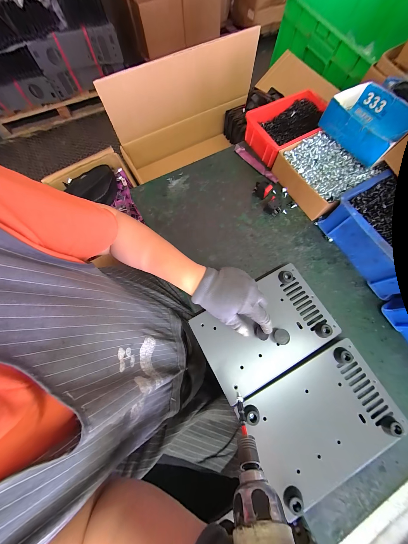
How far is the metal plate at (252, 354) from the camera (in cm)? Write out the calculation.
Edge pixels: (208, 364), (316, 295)
Actual size ≈ 22.3 cm
Size in pixels = √((316 - 208)² + (364 - 295)²) = 128 px
Focal length ≈ 180 px
Depth = focal length × actual size / size in pixels = 180 × 22.3 / 128 = 31.4 cm
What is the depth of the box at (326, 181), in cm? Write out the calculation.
Edge pixels: (310, 220), (383, 166)
Actual size ≈ 20.4 cm
Size in pixels = √((383 - 310)² + (220 - 166)²) = 91 px
Depth = focal length × actual size / size in pixels = 180 × 20.4 / 91 = 40.4 cm
